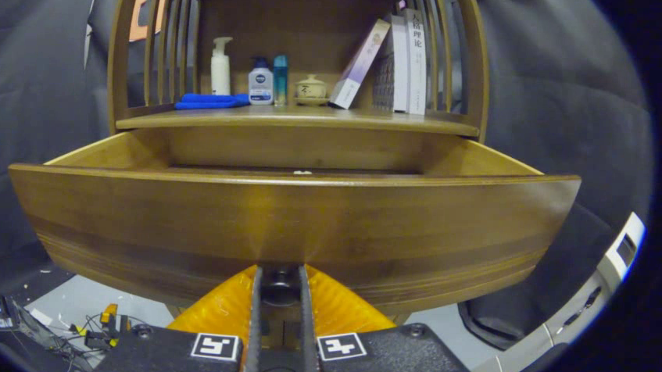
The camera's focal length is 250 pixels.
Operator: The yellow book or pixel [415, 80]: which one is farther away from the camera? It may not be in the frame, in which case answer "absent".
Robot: absent
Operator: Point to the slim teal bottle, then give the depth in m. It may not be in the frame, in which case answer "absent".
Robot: [280, 78], 0.544 m
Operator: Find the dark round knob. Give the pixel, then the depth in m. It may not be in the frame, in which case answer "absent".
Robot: [280, 283], 0.121 m
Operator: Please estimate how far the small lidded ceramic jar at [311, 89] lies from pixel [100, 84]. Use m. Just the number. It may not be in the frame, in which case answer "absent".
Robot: 0.905
